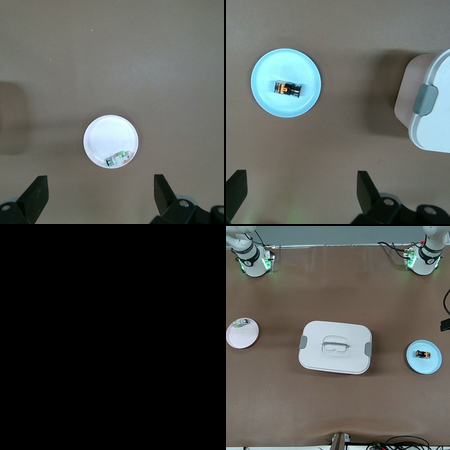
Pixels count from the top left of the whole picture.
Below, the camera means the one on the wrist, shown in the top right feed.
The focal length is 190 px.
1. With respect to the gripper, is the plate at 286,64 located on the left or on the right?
It's left for the plate at 286,64.
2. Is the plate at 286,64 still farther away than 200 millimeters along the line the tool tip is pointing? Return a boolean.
True
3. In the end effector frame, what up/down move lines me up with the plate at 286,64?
Go 152 millimeters up.
